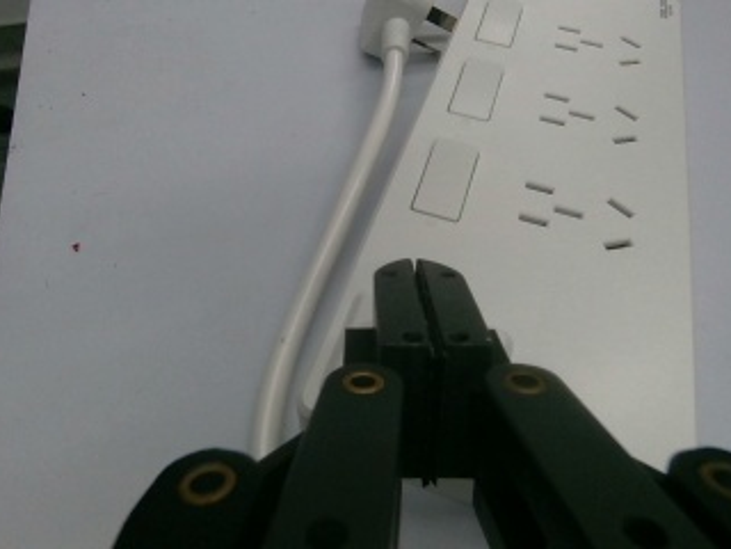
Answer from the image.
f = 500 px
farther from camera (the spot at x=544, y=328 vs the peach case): No peach case visible
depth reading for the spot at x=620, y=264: 5.2 inches
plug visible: Yes
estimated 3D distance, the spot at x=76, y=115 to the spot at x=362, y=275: 5.9 inches
